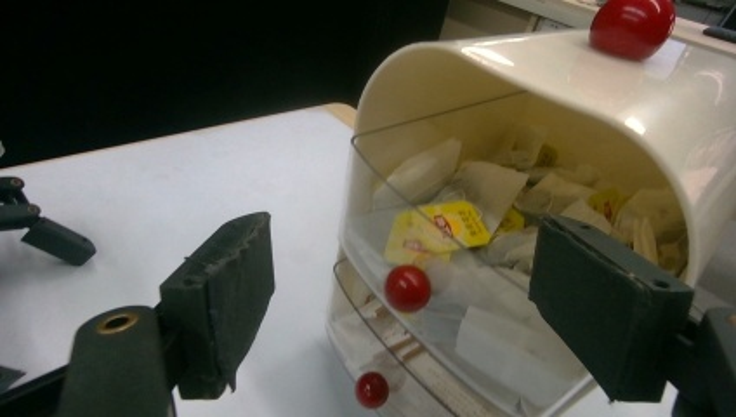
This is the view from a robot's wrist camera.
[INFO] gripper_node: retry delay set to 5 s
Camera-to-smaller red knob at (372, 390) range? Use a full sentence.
The image puts the smaller red knob at (372, 390) at a depth of 18.5 cm.
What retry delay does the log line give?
5 s
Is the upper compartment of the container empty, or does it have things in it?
It has a number of small packets in it.
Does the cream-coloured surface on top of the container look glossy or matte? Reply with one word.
Glossy
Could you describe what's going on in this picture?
A cream container with clear fronts and round red knobs stands on a white table, holding white and yellow packets. Two dark gripper fingers reach in from the left and right. The background behind the table is mostly black.
